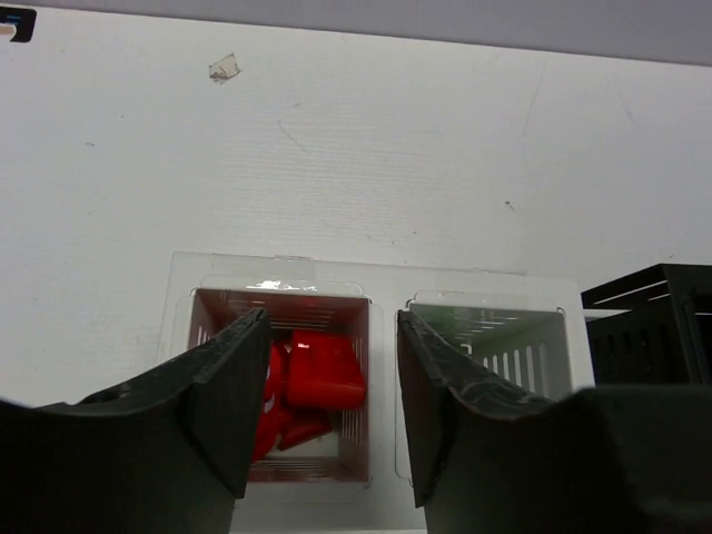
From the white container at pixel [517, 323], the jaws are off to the left as seen in the photo.
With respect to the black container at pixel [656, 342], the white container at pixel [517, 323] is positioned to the left in the frame.
